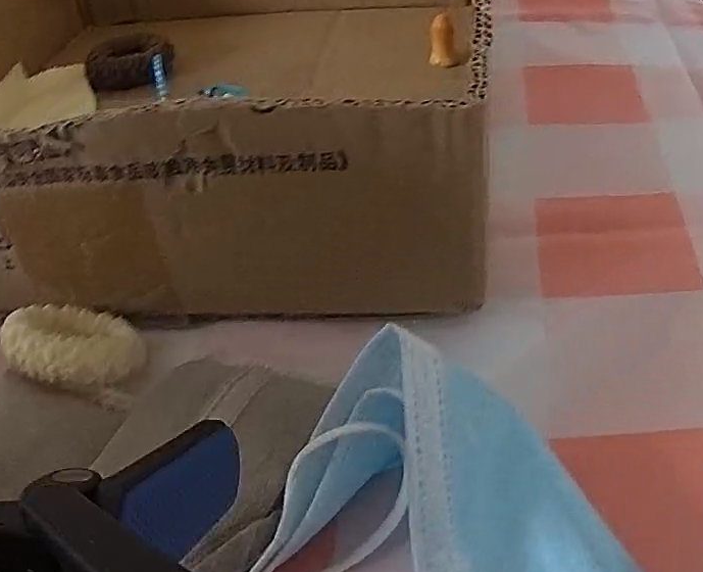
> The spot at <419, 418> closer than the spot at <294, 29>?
Yep.
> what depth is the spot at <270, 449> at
About 18cm.
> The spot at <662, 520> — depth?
About 17cm.
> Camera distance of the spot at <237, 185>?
About 20cm.
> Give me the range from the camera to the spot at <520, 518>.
About 16cm.
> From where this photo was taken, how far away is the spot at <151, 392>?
About 21cm.
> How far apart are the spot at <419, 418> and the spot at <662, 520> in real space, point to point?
About 7cm.
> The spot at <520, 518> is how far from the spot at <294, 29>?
About 31cm.
